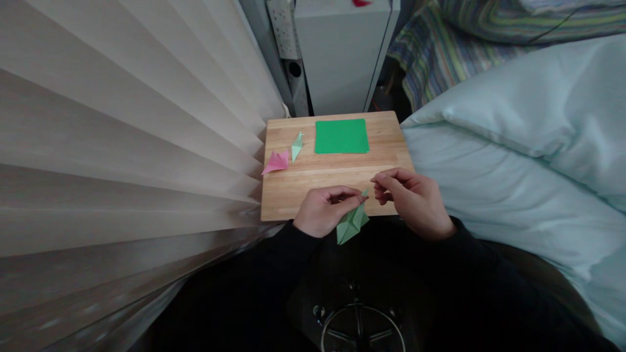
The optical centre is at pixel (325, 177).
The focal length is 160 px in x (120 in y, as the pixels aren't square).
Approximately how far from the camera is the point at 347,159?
426 mm

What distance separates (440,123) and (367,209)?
34.8cm

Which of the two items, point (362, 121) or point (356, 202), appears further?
point (362, 121)

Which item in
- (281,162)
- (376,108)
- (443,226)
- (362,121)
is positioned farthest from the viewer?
(376,108)

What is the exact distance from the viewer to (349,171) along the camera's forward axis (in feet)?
1.349

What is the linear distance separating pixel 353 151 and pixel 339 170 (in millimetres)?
84

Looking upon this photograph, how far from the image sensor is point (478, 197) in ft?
1.030

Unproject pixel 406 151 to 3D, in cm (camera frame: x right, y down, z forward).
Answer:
(22.6, -9.8, 43.2)

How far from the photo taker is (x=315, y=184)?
0.403 m

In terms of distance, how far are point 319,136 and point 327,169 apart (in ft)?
0.455

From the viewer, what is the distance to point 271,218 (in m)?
0.371

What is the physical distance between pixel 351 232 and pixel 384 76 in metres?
1.353

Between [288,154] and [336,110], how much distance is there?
456 millimetres

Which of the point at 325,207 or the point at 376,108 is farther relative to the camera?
the point at 376,108

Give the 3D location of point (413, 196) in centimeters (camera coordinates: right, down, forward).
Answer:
(10.8, 3.1, 18.8)

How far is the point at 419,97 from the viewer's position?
60.5 cm

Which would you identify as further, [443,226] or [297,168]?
[297,168]

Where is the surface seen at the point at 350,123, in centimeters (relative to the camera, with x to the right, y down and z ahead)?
(7.6, -21.9, 46.8)

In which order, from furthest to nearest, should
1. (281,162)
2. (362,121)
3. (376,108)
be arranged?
(376,108)
(362,121)
(281,162)

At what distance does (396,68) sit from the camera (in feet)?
3.162

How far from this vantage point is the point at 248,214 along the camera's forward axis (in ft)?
1.435

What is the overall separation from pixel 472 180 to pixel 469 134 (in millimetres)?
139

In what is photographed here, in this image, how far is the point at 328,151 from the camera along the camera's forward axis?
0.436 m
